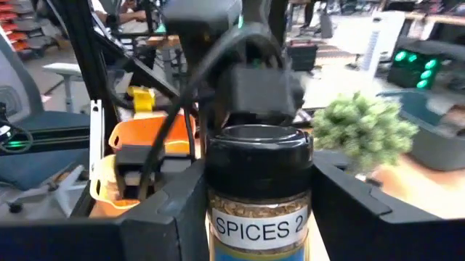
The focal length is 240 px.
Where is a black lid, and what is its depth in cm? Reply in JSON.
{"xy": [259, 154], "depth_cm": 8.0}
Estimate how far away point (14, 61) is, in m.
1.131
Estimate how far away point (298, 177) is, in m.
0.084
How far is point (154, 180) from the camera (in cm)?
16.0
